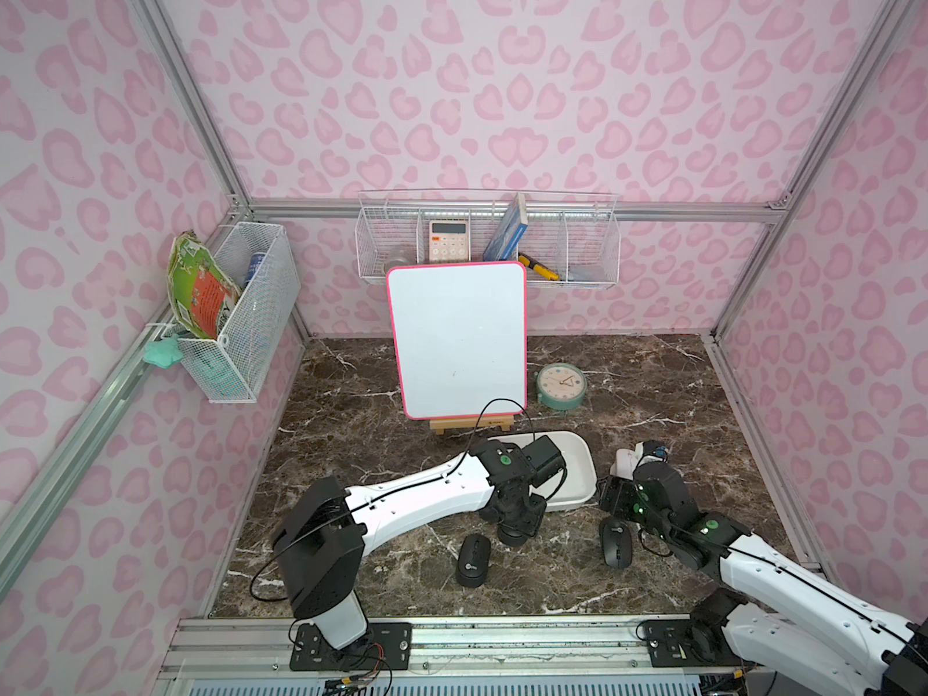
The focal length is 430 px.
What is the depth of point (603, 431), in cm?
102.8
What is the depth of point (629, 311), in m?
1.219
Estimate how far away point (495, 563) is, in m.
0.839
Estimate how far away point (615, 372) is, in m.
1.149
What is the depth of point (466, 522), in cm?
89.6
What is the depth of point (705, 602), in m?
0.689
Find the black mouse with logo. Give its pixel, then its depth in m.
(476, 550), 0.839 m
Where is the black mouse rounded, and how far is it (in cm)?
(618, 533), 84.9 cm
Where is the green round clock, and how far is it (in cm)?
(561, 386), 108.0 cm
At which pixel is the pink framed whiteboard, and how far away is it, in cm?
(450, 369), 94.2 cm
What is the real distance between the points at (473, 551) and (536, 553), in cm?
12.4
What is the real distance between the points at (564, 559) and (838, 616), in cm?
45.9
